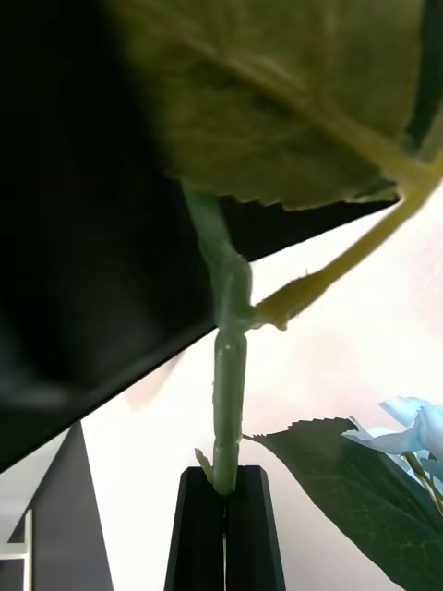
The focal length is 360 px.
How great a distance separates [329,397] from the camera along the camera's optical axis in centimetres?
27.7

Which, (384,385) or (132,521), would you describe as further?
(132,521)

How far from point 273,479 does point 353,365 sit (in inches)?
4.43

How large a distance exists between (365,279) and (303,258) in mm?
77

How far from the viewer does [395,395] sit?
0.785 ft

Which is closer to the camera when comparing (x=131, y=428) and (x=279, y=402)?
(x=279, y=402)

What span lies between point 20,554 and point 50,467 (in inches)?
20.46

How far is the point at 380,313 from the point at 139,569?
0.36 meters

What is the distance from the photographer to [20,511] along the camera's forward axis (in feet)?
7.79

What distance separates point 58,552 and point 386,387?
2.50 m

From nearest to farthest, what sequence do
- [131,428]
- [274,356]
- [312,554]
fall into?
[312,554] → [274,356] → [131,428]

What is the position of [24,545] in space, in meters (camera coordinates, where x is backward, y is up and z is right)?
(-2.227, -1.544, -1.193)

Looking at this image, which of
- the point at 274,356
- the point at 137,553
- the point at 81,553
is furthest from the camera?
the point at 81,553

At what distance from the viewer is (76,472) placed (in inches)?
88.74

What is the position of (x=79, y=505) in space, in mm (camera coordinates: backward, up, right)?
(-2060, -1198, -785)

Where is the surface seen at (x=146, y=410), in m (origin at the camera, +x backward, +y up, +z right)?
(-0.480, -0.151, -0.093)

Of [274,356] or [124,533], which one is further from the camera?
[124,533]

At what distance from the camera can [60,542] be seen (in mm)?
2074

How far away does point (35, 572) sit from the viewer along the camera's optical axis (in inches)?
85.62

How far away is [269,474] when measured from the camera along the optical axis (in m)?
0.29

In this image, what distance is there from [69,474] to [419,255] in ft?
8.55

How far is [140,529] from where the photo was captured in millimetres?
398

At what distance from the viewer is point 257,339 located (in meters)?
0.36
